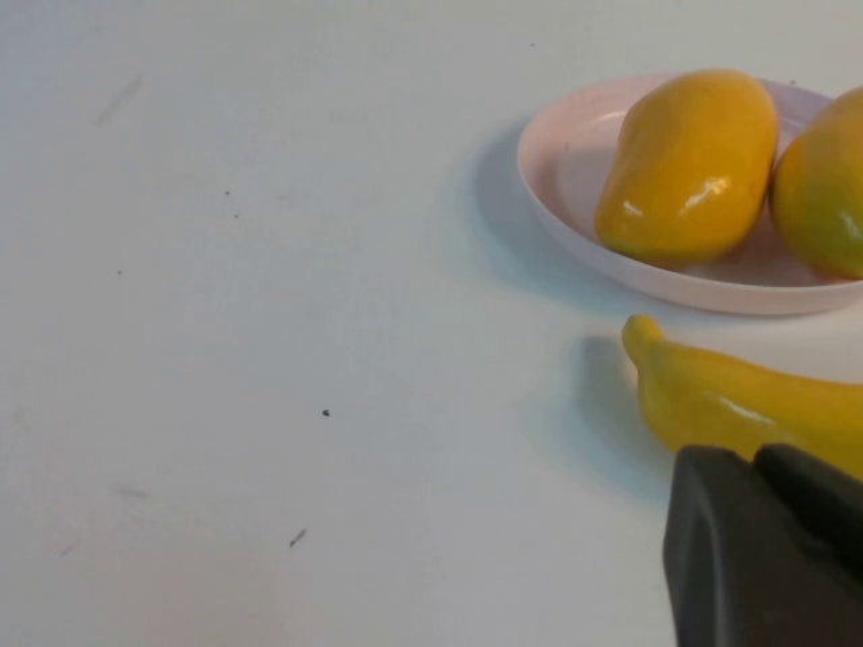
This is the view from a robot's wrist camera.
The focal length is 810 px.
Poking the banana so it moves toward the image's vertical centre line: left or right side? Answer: Right
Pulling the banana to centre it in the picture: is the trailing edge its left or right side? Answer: Right
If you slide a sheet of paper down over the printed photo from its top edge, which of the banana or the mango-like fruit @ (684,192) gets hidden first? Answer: The mango-like fruit
